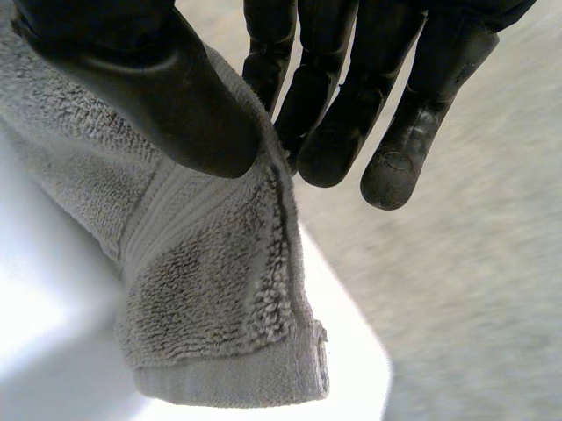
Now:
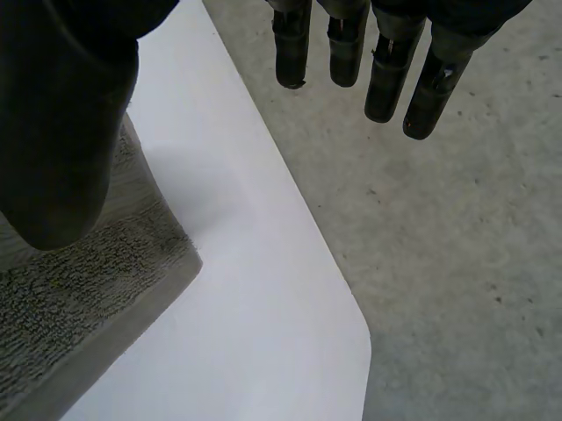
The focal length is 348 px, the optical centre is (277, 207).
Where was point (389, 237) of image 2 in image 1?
[390, 280]
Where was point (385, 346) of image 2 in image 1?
[404, 372]
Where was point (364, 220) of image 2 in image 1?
[369, 269]
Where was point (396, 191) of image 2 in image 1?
[388, 244]
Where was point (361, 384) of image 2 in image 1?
[378, 399]
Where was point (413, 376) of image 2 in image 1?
[432, 399]
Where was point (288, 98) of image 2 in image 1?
[300, 185]
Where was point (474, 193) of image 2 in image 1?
[446, 240]
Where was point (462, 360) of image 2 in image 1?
[469, 380]
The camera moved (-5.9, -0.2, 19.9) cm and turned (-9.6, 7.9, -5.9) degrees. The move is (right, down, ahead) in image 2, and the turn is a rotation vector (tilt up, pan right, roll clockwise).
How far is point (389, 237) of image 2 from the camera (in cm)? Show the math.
Match in image 1: (390, 280)
Lens distortion: small
Without the rotation = (390, 280) rotated by (9.6, -7.9, 5.9) degrees = (332, 227)
Disparity in x = 332 - 389 = -57 px
Pixels from centre = 332 - 277 = 55 px
Depth = (focal length * move right - pixels from centre * move ahead) / disparity = (348 * (-5.9) - 55 * 19.9) / (-57) = (-2053.2 - 1094.5) / (-57) = -3147.7 / (-57) = 55.2 cm
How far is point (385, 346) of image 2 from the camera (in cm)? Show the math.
Match in image 1: (404, 372)
Lens distortion: small
Without the rotation = (404, 372) rotated by (9.6, -7.9, 5.9) degrees = (333, 309)
Disparity in x = 333 - 385 = -52 px
Pixels from centre = 333 - 277 = 56 px
Depth = (focal length * move right - pixels from centre * move ahead) / disparity = (348 * (-5.9) - 56 * 19.9) / (-52) = (-2053.2 - 1114.4) / (-52) = -3167.6 / (-52) = 60.9 cm
